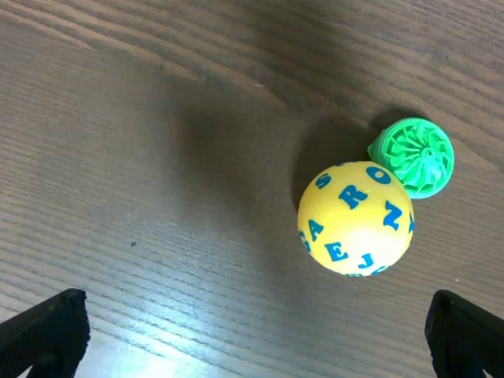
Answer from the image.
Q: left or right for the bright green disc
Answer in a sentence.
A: Pretty sure it's right.
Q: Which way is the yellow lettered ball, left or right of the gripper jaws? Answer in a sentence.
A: For the yellow lettered ball, it's right.
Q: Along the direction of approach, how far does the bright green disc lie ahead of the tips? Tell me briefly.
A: Still 5.4 in.
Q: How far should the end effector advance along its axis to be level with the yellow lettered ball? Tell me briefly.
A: 3.4 in or so.
